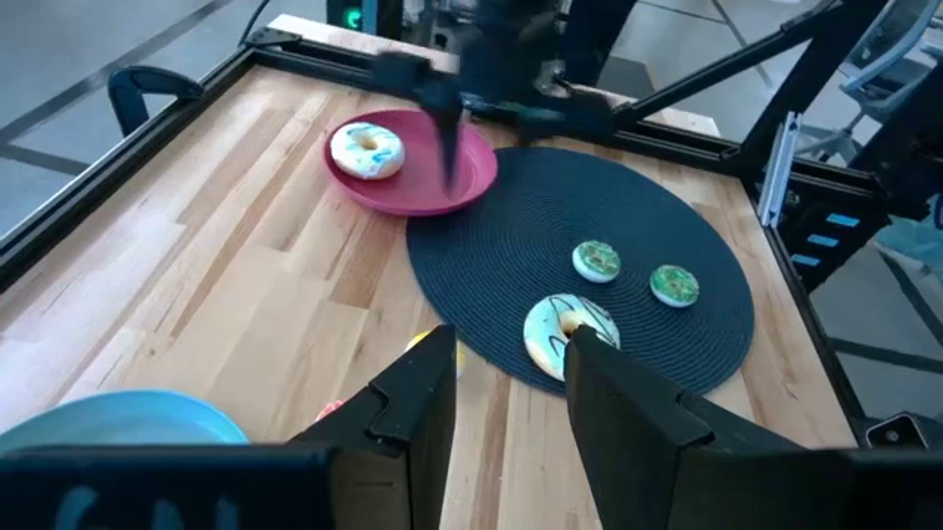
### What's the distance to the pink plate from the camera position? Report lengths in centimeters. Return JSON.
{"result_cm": 55.9}

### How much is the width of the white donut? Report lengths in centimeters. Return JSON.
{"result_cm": 7.8}

